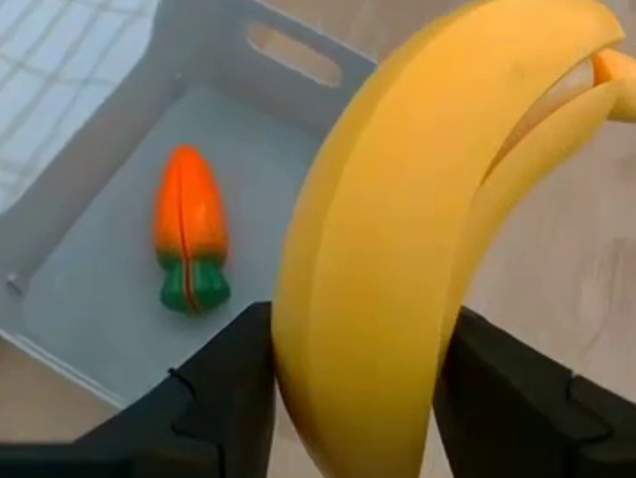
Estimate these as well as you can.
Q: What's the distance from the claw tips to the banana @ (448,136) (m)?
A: 0.043 m
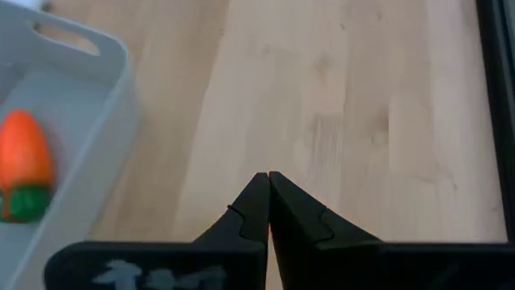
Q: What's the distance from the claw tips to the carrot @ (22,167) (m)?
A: 0.192 m
